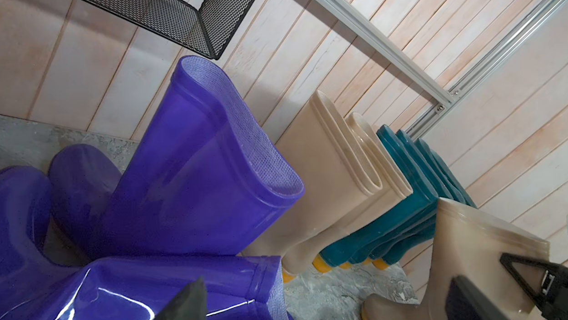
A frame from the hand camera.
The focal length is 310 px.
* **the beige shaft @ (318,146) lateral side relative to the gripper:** left
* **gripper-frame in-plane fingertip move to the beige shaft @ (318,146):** left by 0.5 inches, down by 5.1 inches
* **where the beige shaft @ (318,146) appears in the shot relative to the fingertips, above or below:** above
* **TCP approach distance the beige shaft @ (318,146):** 11.3 inches
